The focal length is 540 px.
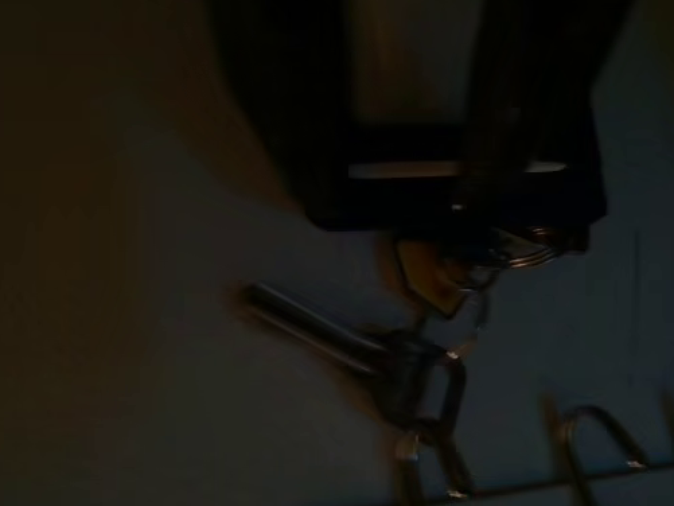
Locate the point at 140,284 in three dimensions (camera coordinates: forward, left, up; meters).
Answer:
(0.097, 0.035, -0.006)

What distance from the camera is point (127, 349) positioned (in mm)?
95

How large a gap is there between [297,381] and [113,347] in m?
0.03

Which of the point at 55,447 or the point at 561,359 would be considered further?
the point at 561,359

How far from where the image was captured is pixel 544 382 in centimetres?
12.1

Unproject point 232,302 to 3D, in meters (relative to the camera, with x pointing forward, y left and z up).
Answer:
(0.100, 0.020, -0.009)

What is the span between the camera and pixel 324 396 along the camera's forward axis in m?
0.10

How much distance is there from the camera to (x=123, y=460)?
0.09 meters

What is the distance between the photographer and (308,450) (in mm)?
100

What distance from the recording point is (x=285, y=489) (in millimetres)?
97

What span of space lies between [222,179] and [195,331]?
29 mm

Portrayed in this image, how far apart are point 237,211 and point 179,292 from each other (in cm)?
1.9

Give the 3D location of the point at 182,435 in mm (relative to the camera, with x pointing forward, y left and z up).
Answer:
(94, 27, -32)

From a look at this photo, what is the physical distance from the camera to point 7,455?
87mm

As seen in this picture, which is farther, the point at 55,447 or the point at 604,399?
the point at 604,399

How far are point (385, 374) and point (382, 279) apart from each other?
0.062 ft

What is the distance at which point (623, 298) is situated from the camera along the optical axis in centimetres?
13.5

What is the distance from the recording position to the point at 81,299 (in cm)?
9.5

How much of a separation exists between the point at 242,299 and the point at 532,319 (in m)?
0.07

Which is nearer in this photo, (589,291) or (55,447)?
(55,447)
